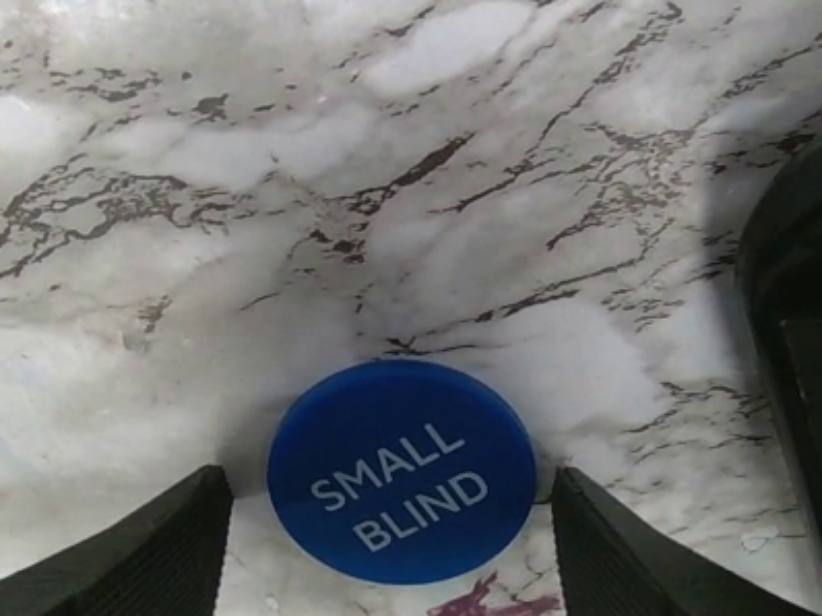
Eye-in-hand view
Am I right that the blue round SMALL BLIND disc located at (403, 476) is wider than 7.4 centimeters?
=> No.
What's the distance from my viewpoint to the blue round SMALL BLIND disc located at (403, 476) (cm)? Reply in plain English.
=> Maybe 14.5 centimeters.
